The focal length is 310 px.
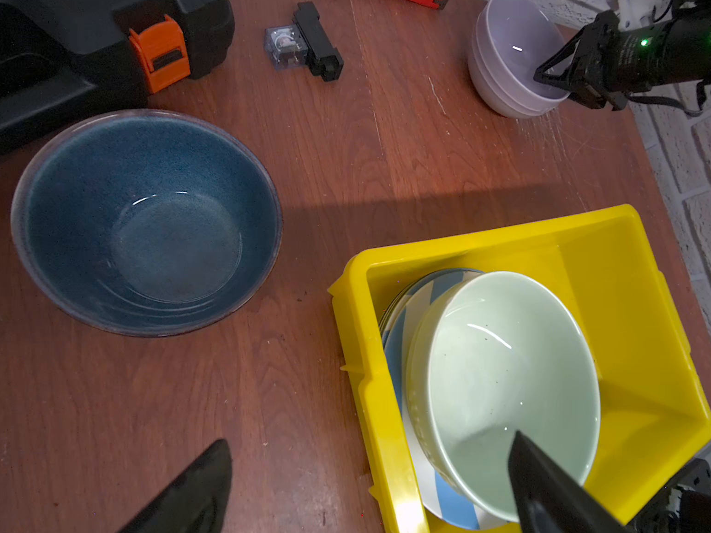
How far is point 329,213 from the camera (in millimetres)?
319

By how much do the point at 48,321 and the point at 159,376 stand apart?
7.9 centimetres

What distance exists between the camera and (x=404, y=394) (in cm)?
23.4

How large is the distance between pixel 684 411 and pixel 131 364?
1.756 ft

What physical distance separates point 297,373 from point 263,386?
2.9 cm

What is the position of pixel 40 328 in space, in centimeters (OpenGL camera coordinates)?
(-21.4, -4.0, -22.4)

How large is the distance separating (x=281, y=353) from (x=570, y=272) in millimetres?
392

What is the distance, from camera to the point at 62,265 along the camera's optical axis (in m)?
0.20

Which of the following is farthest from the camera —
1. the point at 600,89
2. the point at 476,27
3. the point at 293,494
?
the point at 476,27

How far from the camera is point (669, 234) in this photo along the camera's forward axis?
55.1cm

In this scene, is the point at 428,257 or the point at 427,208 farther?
the point at 427,208

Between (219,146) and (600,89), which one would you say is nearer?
(219,146)

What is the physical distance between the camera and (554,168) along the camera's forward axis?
1.546 ft

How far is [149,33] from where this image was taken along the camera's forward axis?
23.0 centimetres

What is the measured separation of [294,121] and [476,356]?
0.28m

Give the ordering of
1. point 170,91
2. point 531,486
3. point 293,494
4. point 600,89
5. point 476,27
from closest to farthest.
point 531,486, point 293,494, point 170,91, point 600,89, point 476,27

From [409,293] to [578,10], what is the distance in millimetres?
719

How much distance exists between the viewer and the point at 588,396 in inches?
9.06

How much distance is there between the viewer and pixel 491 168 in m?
0.42

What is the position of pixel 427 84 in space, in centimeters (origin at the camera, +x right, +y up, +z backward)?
(9.6, 22.5, -41.4)

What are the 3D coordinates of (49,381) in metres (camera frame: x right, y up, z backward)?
(-0.204, -0.072, -0.218)

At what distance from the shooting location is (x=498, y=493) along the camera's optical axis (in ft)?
0.65

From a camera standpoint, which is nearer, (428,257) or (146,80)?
(428,257)
